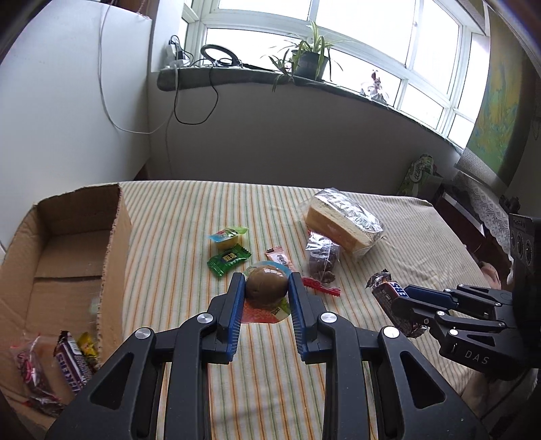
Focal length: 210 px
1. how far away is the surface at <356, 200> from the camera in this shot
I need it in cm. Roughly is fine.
37
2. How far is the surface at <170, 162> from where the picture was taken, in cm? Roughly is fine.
66
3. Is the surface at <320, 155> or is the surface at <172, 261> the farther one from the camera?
surface at <320, 155>
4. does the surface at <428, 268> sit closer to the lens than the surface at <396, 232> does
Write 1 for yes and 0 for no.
1
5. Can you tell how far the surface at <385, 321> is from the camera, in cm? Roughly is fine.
19
